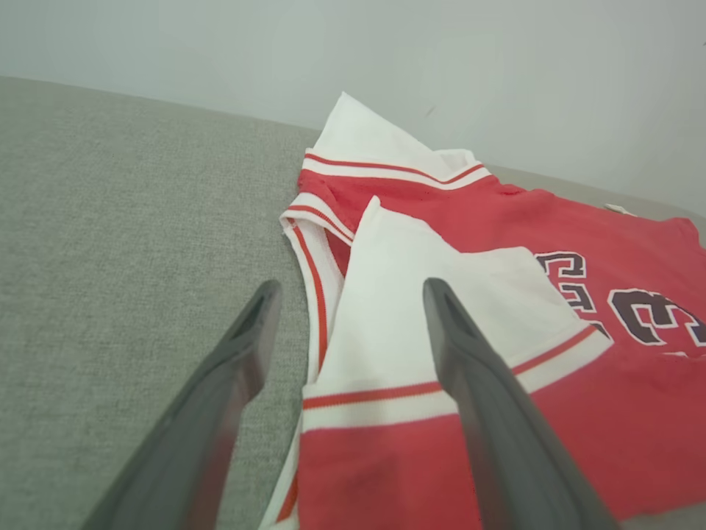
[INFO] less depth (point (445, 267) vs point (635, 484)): point (635, 484)
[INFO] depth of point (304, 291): 0.170 metres
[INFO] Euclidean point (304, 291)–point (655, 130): 0.710 metres
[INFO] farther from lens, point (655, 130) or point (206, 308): point (655, 130)
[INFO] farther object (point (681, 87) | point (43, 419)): point (681, 87)
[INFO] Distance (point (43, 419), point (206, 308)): 0.065 metres
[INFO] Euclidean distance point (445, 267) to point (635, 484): 0.127 metres
